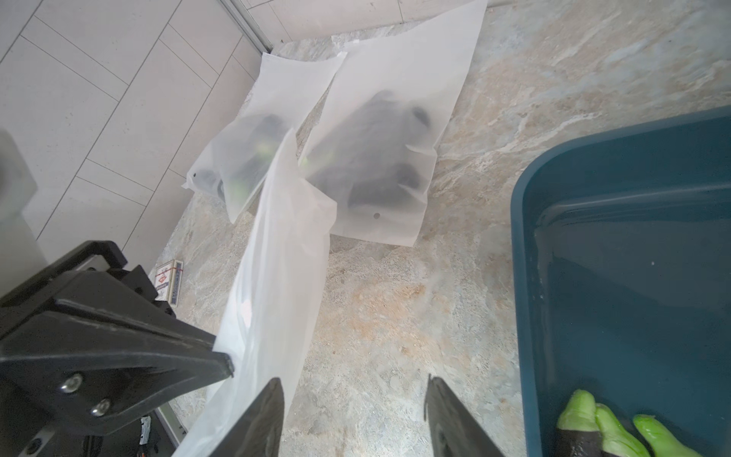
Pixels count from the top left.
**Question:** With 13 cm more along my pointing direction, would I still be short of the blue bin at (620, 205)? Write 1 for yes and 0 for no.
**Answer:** 1

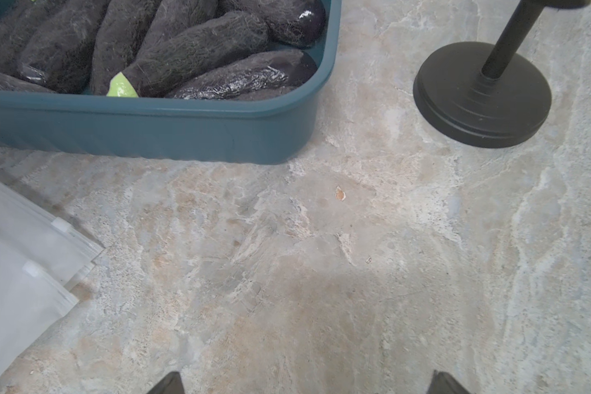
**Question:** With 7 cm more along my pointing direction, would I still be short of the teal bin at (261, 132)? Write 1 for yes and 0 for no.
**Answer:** 1

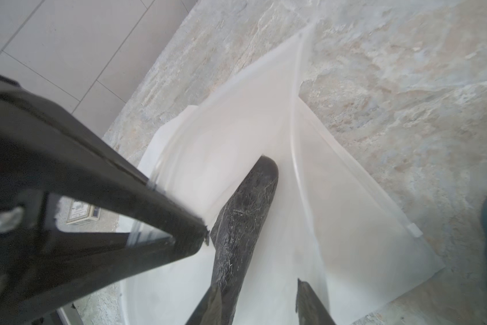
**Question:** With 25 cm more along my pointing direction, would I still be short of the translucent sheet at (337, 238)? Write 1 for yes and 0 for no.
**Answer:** 0

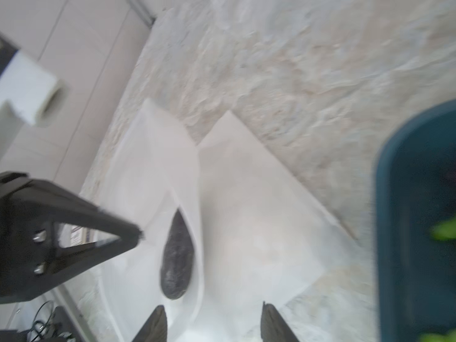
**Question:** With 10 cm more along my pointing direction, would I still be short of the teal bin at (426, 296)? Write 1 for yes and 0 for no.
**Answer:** 0

